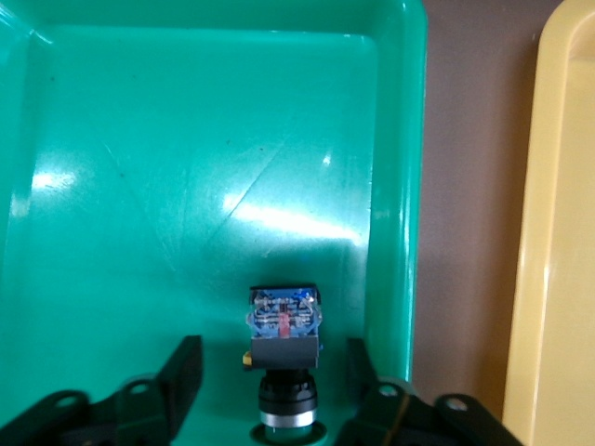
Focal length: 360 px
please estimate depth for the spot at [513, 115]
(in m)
About 0.202m

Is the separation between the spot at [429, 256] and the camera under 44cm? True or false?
True

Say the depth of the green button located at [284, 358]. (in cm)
About 17.4cm

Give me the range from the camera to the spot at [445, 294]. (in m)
About 0.198m

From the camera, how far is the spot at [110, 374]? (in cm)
About 20.4cm

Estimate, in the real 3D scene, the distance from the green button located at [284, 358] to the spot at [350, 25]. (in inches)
About 7.3in

